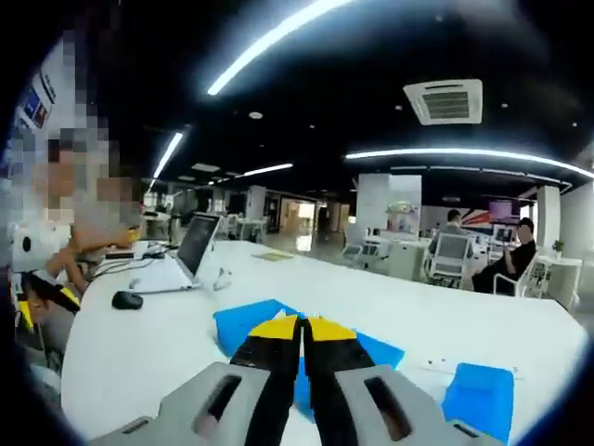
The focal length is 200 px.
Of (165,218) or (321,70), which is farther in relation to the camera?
(165,218)

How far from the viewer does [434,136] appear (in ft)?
7.99

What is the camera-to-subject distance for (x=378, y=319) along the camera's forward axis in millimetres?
462

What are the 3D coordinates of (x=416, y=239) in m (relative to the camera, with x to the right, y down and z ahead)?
(2.204, 0.283, 3.289)

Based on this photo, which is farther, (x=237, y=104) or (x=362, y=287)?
(x=237, y=104)

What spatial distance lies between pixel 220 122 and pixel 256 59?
187.1 centimetres

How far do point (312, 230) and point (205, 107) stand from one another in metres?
3.53

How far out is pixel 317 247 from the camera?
4.41m

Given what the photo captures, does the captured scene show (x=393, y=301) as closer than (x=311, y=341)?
No

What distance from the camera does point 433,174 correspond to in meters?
4.15

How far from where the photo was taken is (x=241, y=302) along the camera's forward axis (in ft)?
1.71

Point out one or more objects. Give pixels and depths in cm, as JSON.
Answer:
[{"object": "blue bins", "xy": [251, 321], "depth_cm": 38.9}]

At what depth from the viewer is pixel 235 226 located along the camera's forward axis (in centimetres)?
488.9

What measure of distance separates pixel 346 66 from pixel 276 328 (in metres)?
2.35

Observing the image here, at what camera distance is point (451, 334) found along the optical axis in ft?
1.08

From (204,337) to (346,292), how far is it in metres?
0.51

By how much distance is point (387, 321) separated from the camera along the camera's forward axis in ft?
1.45

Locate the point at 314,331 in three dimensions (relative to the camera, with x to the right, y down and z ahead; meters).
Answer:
(0.007, 0.056, 0.093)
